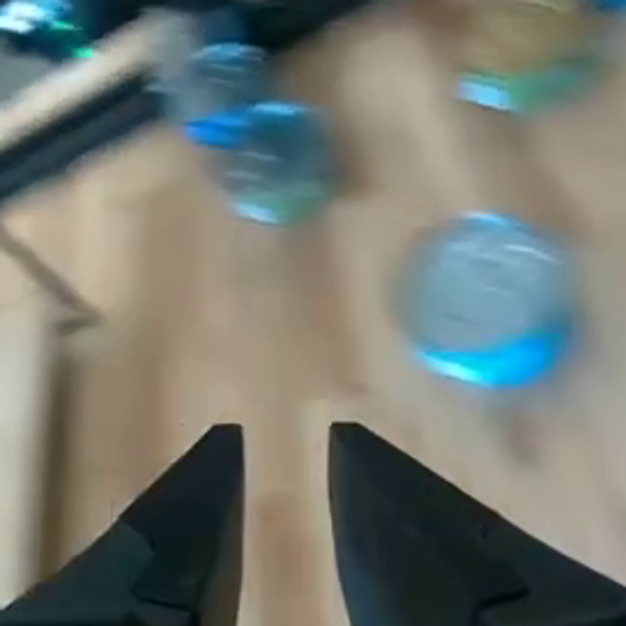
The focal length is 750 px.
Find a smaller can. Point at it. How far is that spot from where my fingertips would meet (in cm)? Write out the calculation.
Where the fingertips would meet: pixel (295, 461), depth ≈ 11.0 cm
Smaller can: pixel (489, 275), depth ≈ 37.8 cm
Ahead = object depth − fingertip depth = 37.8 − 11.0 = 26.8 cm
Right of the fingertips ≈ 12.3 cm
Down from the fingertips ≈ -4.8 cm
Distance = √(ahead² + right² + down²) = √(26.8² + 12.3² + (-4.8)²) = 29.9 cm
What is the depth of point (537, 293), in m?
0.359
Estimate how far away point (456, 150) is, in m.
0.475
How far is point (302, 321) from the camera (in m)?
0.466
